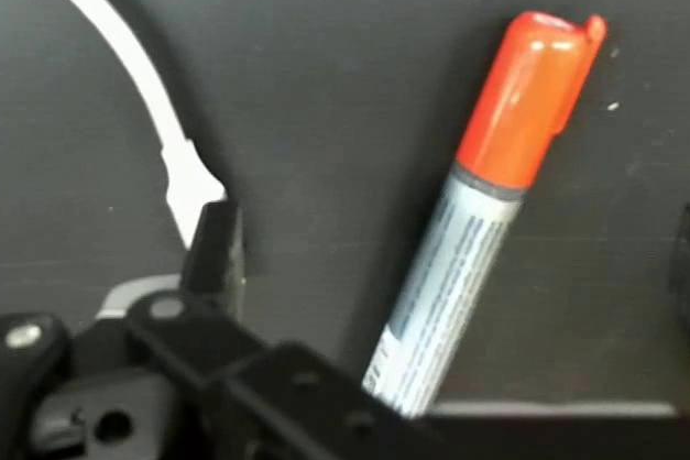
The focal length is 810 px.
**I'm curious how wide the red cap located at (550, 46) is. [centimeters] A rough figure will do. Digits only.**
2

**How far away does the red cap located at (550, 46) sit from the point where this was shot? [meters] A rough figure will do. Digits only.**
0.17

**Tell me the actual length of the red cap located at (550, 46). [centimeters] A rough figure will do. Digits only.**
4

